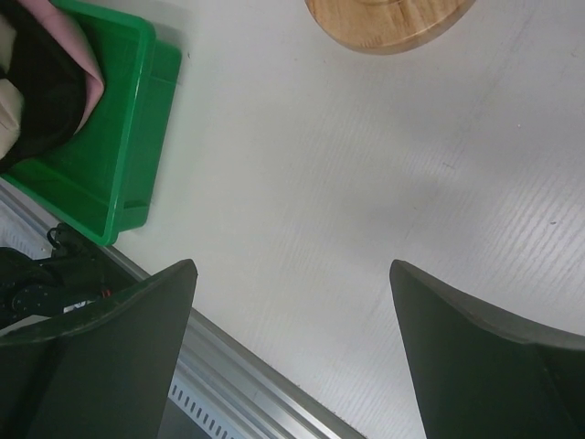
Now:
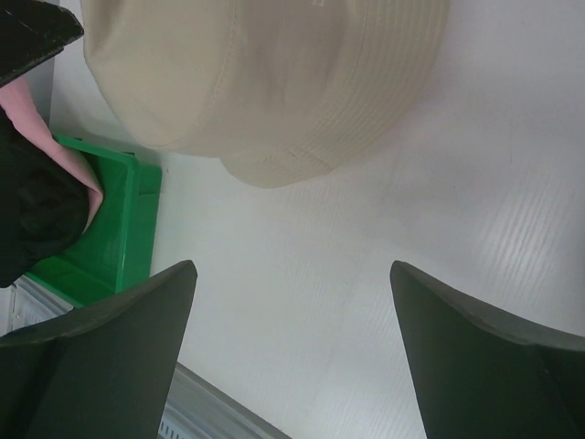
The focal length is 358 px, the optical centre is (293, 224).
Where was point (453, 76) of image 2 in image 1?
out of view
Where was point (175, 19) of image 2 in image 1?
out of view
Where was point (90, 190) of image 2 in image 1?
[89, 76]
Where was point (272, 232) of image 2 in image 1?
[320, 138]
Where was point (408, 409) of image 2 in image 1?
hidden
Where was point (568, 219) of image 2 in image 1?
out of view
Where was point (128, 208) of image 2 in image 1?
[135, 90]
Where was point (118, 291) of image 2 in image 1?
[113, 198]
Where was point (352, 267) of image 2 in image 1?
[424, 187]
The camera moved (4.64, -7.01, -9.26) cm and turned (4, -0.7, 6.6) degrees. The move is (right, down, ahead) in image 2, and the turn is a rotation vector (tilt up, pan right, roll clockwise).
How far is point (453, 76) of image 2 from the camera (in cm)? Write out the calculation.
In image 1: out of view, so can't triangulate
Depth by eye ≈ 32.8 cm
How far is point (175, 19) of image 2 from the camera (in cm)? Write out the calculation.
In image 1: out of view, so can't triangulate
Depth by eye ≈ 18.3 cm
